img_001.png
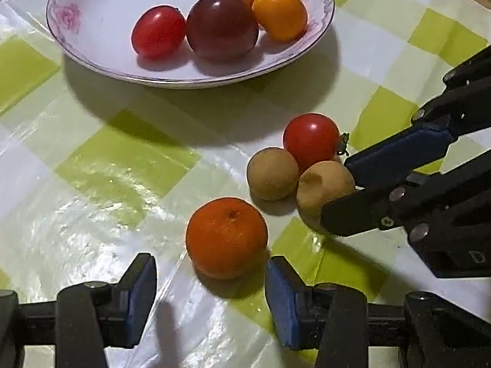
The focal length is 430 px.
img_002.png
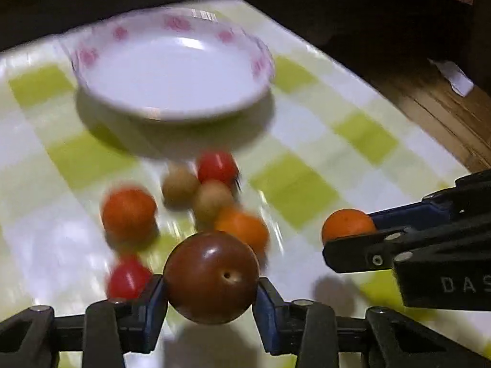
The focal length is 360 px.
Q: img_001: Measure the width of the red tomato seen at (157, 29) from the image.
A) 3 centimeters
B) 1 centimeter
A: A
